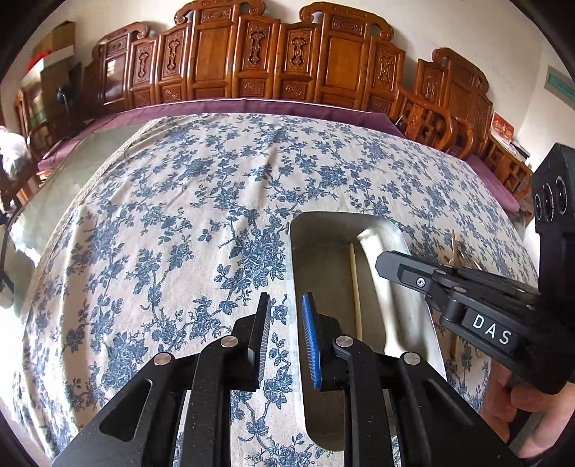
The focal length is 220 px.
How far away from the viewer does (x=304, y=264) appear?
0.24 meters

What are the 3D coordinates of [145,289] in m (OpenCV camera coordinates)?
(-0.154, 0.049, 0.201)

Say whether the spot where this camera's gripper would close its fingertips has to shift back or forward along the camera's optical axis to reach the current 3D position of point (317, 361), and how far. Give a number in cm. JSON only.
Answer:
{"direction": "back", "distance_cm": 5.7}

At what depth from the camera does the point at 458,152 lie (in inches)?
25.80

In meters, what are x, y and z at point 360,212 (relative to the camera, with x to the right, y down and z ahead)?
(0.107, -0.047, 0.308)

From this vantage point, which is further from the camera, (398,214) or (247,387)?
(398,214)

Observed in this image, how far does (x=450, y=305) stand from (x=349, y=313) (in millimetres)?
146

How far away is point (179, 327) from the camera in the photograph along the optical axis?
0.18 metres

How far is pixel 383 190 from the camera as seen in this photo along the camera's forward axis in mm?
353

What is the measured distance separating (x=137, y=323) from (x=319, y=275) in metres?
0.20

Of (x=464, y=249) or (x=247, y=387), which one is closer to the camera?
(x=247, y=387)

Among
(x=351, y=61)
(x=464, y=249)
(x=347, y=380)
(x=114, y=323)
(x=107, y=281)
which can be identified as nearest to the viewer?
(x=347, y=380)

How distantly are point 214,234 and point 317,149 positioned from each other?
0.916 feet

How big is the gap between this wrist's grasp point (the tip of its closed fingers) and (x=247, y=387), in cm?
6.8

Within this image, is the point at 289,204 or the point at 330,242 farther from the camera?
the point at 289,204

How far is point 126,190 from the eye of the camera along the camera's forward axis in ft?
0.96

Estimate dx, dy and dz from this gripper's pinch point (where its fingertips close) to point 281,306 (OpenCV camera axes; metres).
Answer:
(-0.006, 0.026, 0.080)

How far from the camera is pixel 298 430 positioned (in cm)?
13.8

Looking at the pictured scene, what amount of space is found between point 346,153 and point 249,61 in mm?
936

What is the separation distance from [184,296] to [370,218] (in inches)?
8.31

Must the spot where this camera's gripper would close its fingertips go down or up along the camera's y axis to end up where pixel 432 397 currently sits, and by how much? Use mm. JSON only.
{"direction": "down", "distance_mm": 16}

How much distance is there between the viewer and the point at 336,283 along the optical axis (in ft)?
0.75

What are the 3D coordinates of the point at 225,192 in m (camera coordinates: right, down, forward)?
(-0.090, -0.075, 0.305)

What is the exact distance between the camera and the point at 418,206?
0.34m

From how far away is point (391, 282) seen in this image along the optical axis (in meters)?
0.21

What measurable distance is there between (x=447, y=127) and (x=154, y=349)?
0.98 metres

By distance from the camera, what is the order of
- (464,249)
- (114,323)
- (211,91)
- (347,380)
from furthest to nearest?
(211,91) → (464,249) → (114,323) → (347,380)
